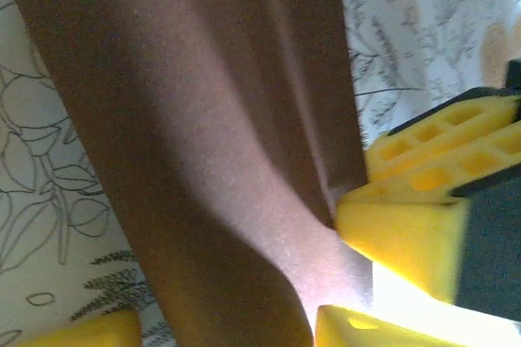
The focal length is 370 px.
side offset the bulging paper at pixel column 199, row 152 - 0.7 centimeters left
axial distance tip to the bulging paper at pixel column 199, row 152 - 1.9 centimeters
